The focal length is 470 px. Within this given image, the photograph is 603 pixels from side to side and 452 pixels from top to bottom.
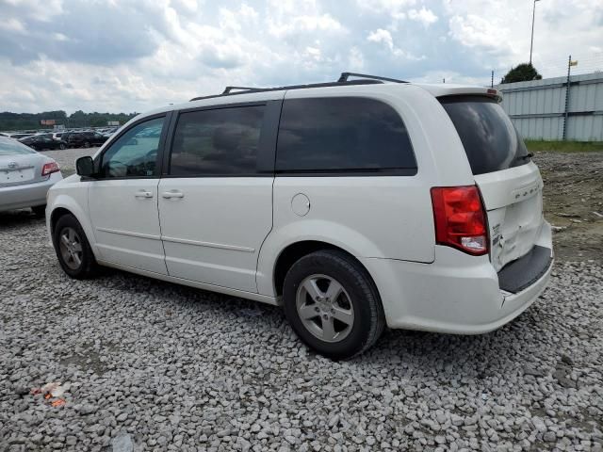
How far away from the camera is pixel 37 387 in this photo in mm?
3041

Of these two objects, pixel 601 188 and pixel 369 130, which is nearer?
pixel 369 130

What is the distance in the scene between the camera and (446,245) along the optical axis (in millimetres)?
2613

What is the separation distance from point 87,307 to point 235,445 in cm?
253

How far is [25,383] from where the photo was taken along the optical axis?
10.1 ft

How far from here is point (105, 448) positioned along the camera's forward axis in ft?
8.14

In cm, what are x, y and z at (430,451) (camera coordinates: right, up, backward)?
(64, -113, -236)

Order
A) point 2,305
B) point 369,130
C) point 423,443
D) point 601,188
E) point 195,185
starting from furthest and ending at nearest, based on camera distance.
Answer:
point 601,188 → point 2,305 → point 195,185 → point 369,130 → point 423,443

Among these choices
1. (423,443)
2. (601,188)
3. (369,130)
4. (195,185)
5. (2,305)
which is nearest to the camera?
(423,443)

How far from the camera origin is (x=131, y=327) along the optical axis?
3893 millimetres

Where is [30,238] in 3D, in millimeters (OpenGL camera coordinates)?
(-4188, -197, -7305)

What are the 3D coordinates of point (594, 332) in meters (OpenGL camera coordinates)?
(2.13, -0.78, -3.43)

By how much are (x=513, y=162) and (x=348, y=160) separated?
44.2 inches

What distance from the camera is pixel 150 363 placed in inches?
129

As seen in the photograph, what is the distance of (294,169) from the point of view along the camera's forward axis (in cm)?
319

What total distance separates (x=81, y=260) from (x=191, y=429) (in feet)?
9.99

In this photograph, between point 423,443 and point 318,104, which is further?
point 318,104

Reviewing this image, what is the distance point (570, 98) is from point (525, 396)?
16.0 meters

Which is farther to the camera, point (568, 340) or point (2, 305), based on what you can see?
point (2, 305)

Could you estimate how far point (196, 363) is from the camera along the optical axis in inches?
128

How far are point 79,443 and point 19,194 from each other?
6.42m

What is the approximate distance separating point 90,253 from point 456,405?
385cm

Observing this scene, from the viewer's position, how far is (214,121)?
146 inches
